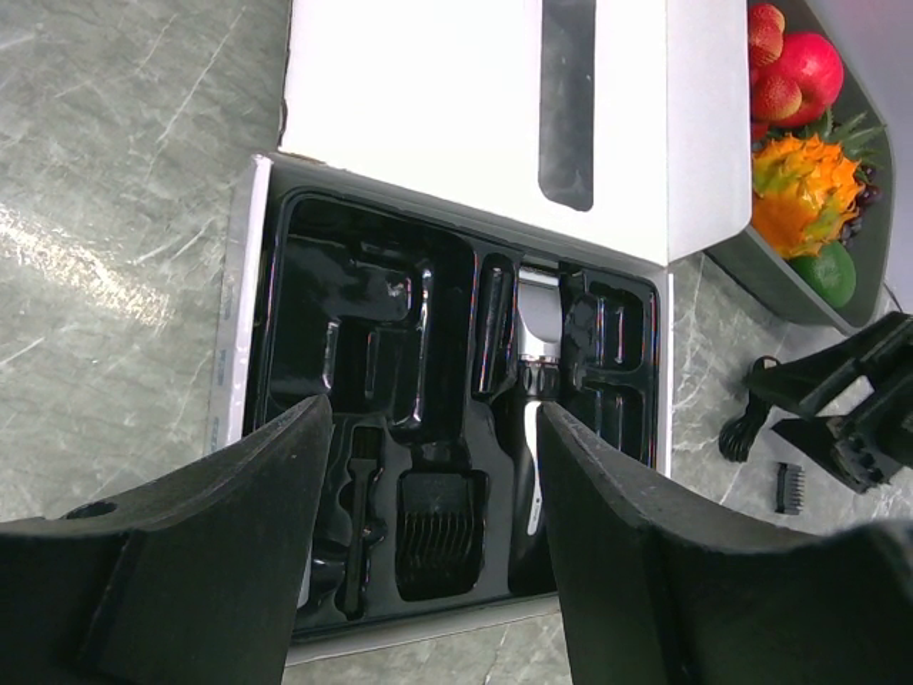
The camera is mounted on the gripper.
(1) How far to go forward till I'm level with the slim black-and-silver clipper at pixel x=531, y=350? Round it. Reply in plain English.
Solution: About 12 centimeters.
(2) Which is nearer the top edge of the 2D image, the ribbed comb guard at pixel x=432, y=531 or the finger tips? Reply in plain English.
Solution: The finger tips are closer to the top edge than the ribbed comb guard at pixel x=432, y=531.
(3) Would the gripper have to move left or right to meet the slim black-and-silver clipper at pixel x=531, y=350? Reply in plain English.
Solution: Right, that's it.
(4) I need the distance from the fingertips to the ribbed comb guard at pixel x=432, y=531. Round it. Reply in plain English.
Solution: The fingertips are 15 centimeters from the ribbed comb guard at pixel x=432, y=531.
